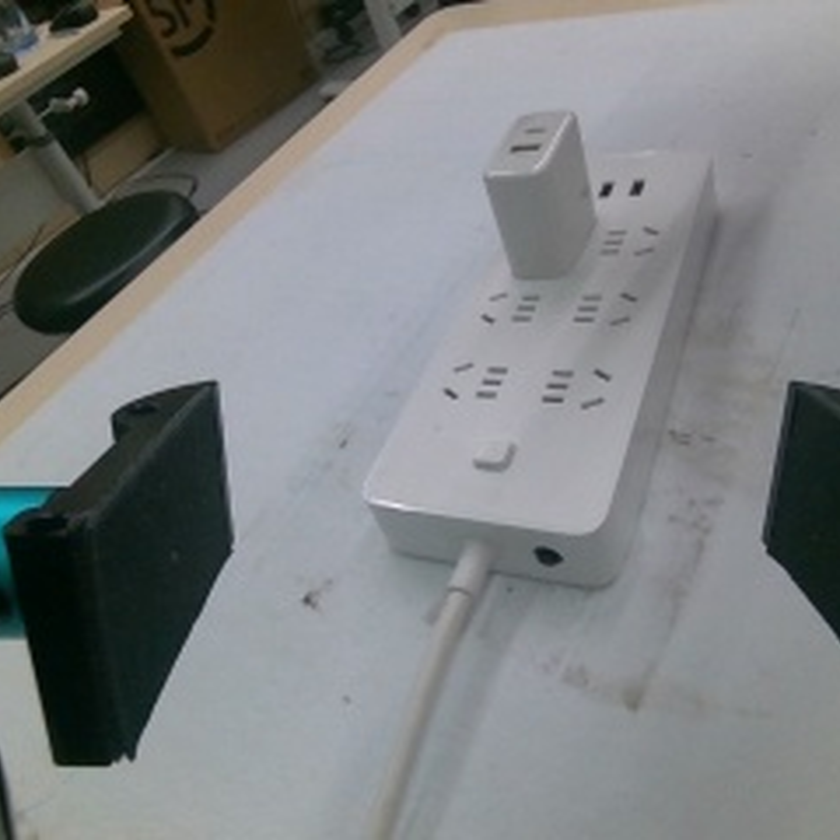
Could you tell me how far apart the small white charger block at <537, 176> and the power strip at <516, 460> really are? Answer in cm.
around 10.8 centimetres
What is the longest dimension of the small white charger block at <537, 176>? Answer in cm.
around 6.4 centimetres
